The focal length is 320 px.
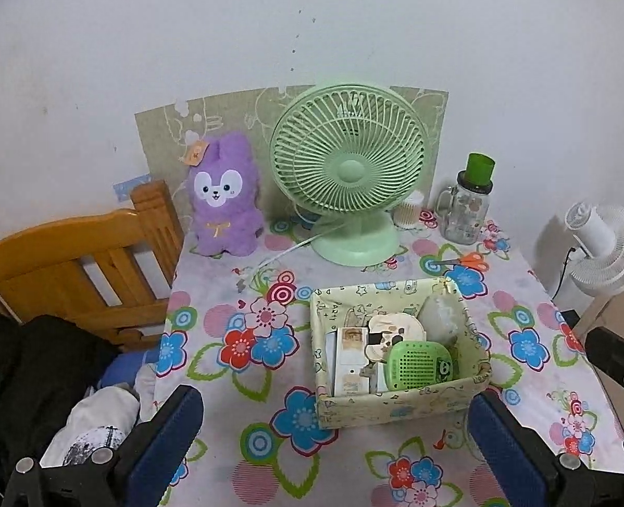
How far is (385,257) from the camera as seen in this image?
1.914 feet

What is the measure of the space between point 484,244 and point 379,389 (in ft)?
1.445

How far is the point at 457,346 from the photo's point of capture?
14.77 inches

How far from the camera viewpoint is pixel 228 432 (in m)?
0.354

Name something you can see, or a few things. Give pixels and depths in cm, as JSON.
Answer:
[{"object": "pale green fabric box", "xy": [398, 405], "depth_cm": 30.3}, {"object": "purple plush rabbit", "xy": [224, 196], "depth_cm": 54.5}, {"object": "round cream disc", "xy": [396, 329], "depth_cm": 40.3}, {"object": "cotton-swab jar", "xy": [409, 212], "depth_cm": 63.2}, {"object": "green desk fan", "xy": [349, 168], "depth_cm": 40.0}, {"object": "flowered table", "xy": [289, 506], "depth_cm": 28.0}]

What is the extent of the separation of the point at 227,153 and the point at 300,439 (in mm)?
473

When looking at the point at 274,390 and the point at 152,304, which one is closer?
the point at 274,390

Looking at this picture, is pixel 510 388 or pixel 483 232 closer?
pixel 510 388

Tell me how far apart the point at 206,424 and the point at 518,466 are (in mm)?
396

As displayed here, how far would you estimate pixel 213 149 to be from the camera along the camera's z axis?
541 mm

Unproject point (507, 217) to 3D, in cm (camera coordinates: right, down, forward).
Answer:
(53.8, -11.7, 77.1)

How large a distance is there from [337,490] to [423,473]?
107 millimetres

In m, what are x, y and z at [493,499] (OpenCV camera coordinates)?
(0.220, 0.293, 0.255)

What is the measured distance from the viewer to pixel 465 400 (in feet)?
1.058

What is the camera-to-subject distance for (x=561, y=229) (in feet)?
2.693

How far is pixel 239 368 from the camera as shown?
0.427 metres

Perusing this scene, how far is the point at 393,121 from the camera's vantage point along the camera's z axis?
0.366 metres

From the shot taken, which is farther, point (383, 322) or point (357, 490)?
point (383, 322)
